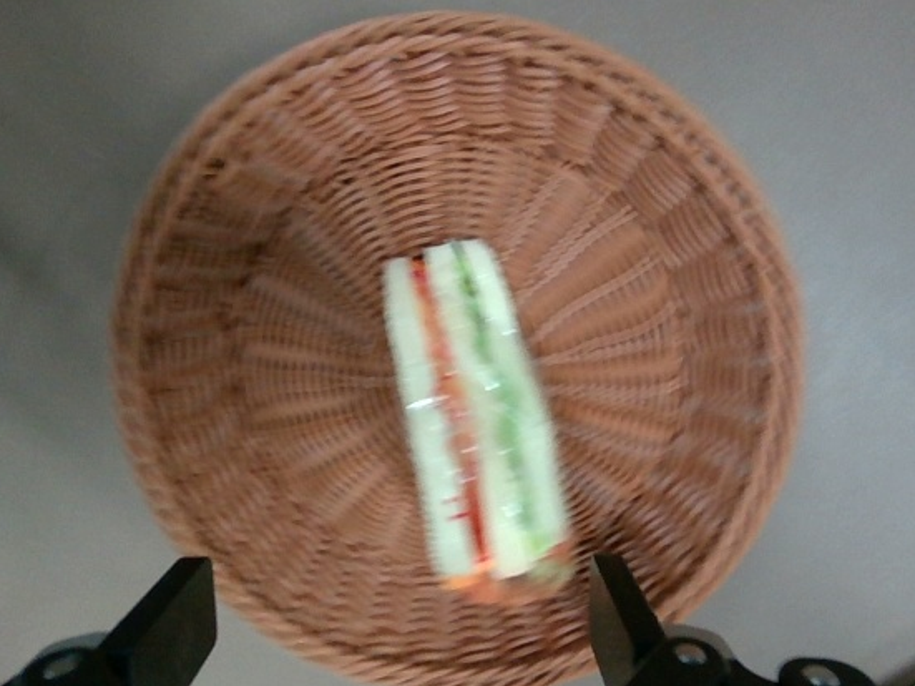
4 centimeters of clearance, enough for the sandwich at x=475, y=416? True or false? false
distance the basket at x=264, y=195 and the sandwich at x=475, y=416 around 147 millimeters
